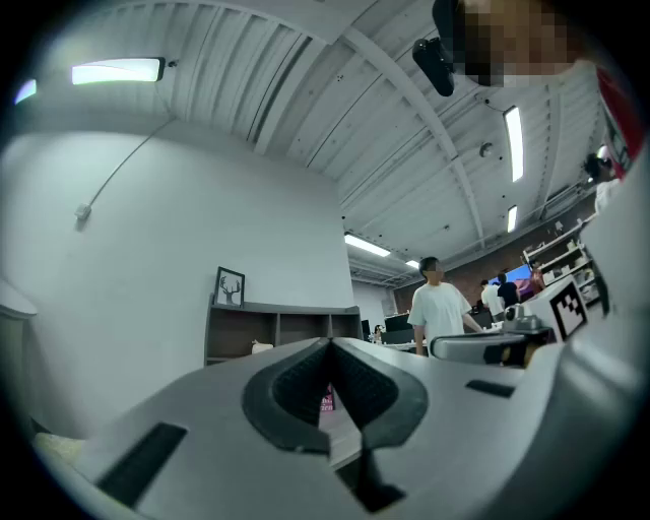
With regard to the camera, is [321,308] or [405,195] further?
[405,195]

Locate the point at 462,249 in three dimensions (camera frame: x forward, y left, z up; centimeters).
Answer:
(381.8, -421.4, 31.8)

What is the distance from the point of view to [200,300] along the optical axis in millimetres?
616

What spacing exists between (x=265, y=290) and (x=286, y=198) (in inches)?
32.71

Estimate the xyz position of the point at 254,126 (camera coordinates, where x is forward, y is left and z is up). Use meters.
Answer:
(1.165, 0.726, 1.344)

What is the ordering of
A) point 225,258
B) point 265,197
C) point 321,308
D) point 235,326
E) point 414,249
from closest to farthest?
point 235,326, point 225,258, point 321,308, point 265,197, point 414,249

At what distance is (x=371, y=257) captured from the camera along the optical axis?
393.1 centimetres

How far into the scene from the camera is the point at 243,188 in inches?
40.67

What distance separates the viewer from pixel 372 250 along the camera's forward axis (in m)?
2.725

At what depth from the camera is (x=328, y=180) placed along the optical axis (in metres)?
1.850

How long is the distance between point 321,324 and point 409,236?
3179mm

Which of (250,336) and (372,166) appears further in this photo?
(372,166)

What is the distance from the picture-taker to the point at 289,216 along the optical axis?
1.194m

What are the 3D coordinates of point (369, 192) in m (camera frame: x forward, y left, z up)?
(2.125, -0.634, 1.001)

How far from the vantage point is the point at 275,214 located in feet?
3.659

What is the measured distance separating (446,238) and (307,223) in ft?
12.740

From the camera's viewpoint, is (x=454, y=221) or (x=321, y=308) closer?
(x=321, y=308)

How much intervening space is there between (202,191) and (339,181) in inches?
63.74

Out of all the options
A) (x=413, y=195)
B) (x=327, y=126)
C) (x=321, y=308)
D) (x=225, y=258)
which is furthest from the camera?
(x=413, y=195)

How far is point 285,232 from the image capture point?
43.57 inches

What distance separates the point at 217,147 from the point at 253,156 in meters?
0.345

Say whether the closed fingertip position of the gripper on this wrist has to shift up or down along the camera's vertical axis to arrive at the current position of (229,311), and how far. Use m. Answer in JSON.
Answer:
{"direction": "down", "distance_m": 0.191}

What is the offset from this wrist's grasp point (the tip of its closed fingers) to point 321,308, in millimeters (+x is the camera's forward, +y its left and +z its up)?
(885, 42, -273)

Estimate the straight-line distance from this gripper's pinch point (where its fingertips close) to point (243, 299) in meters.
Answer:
0.767

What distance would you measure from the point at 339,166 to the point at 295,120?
29.43 inches

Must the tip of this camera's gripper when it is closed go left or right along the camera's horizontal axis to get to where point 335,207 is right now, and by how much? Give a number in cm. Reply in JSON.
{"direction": "right", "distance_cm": 9.4}

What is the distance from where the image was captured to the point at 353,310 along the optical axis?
1029mm
